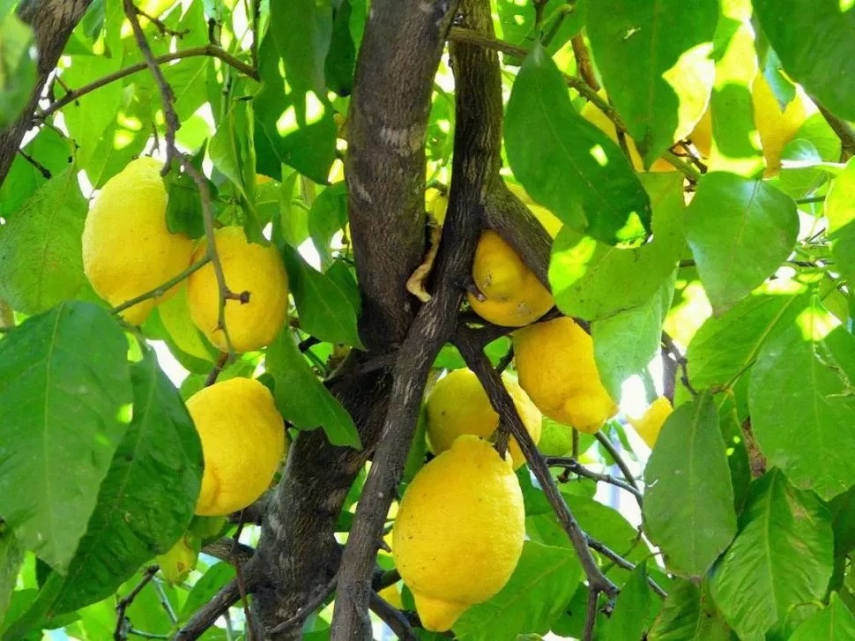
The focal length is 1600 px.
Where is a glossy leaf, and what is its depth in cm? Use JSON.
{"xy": [569, 158], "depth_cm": 72.8}
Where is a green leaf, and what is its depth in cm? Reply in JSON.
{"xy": [137, 495], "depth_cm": 71.3}
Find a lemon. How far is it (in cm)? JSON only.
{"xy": [458, 531], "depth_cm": 86.0}
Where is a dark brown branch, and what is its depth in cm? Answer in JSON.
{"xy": [532, 460], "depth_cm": 88.8}
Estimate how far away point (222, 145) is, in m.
0.847
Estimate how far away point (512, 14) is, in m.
0.938
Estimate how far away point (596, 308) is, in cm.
72.6
